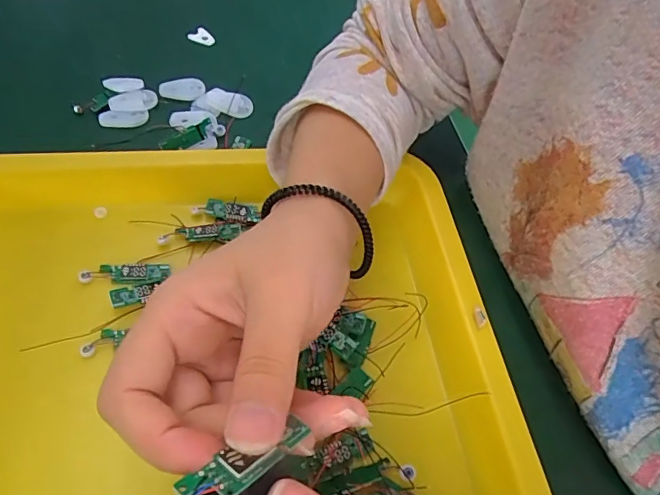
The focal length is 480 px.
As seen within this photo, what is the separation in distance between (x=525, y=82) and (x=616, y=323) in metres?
0.124

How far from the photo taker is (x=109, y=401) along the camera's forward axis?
0.137m

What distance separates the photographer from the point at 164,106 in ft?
1.211

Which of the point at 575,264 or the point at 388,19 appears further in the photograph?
the point at 388,19

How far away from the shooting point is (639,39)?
0.632 ft

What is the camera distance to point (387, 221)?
0.319 m

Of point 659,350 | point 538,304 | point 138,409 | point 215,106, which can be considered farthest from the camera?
point 215,106

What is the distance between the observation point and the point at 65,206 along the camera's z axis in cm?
29.9

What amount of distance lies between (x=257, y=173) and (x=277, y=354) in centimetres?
19.6

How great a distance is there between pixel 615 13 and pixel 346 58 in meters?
0.144

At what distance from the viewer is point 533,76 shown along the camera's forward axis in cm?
24.6

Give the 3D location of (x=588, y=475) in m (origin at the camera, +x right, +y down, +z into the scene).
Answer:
(0.132, 0.118, 0.261)

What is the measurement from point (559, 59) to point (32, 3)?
0.434m

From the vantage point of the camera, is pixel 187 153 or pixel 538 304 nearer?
pixel 538 304

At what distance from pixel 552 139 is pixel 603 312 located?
0.085 meters

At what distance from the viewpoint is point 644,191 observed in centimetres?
21.1

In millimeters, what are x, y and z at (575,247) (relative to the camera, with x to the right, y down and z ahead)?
(114, 0, 236)

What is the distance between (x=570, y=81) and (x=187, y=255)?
226mm

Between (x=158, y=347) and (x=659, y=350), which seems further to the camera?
(x=659, y=350)

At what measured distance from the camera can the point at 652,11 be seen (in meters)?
0.187

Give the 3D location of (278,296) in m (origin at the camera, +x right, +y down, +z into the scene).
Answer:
(-0.017, 0.016, 0.153)

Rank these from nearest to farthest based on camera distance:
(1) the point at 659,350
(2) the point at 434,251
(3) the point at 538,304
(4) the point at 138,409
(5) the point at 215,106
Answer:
(4) the point at 138,409 → (1) the point at 659,350 → (3) the point at 538,304 → (2) the point at 434,251 → (5) the point at 215,106

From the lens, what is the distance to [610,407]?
0.818ft
